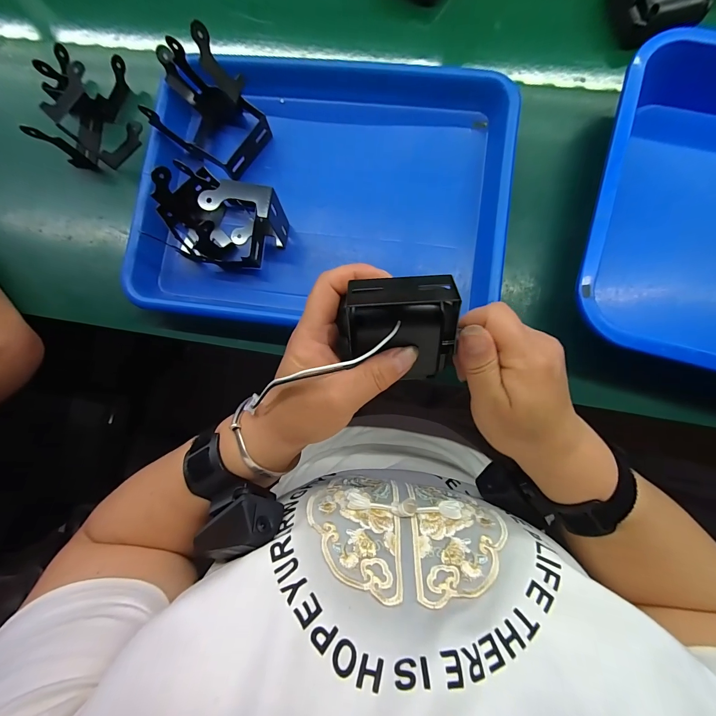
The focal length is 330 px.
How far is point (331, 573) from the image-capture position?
186 mm

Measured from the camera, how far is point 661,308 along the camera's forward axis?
0.289 meters

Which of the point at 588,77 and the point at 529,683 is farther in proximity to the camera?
the point at 588,77

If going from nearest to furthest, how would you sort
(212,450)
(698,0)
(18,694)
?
(18,694) → (212,450) → (698,0)

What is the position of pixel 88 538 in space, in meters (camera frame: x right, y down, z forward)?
(-0.205, 0.137, 0.251)

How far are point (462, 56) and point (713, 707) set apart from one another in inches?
19.84

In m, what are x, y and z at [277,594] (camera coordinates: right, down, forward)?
(-0.042, 0.124, 0.173)

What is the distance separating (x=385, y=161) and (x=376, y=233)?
0.074m

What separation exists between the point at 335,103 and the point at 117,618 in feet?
1.425

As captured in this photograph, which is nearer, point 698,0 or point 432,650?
point 432,650

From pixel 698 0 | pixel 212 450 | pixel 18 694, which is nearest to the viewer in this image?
pixel 18 694

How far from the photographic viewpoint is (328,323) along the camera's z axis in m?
0.196

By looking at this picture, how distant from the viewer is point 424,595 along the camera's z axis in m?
0.188

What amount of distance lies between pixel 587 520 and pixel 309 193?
34.7 cm

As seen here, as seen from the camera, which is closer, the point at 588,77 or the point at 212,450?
the point at 212,450

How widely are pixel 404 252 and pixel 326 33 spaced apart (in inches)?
10.22

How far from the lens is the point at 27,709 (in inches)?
5.42

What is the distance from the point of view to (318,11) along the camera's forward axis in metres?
0.354

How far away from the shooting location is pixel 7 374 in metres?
0.304

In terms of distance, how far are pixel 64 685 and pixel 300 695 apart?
10.7cm

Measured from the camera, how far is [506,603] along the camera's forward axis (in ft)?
0.610

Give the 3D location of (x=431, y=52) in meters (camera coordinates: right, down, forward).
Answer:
(0.075, -0.313, 0.338)

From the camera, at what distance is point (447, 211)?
1.009 ft
